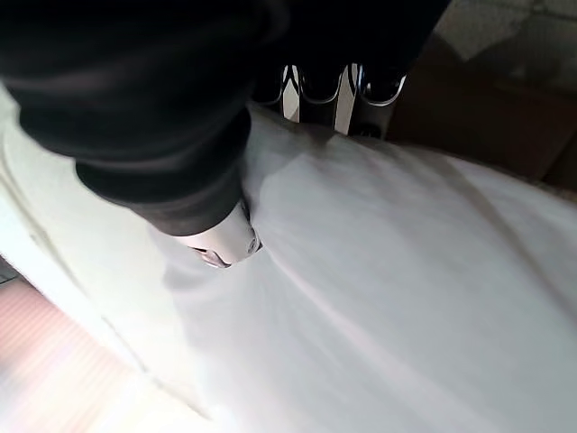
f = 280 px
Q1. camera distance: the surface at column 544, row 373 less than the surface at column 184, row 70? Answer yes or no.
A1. no

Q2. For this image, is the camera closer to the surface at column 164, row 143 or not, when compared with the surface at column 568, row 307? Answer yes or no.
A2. yes

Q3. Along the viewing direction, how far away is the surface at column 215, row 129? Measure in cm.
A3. 6.6

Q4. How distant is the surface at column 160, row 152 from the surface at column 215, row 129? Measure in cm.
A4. 1.3

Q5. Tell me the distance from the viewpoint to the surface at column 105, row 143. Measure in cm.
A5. 5.8

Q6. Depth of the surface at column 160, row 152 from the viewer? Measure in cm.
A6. 6.2

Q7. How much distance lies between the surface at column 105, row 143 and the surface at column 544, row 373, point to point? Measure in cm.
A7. 13.6

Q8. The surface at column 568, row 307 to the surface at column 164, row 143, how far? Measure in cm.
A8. 11.7

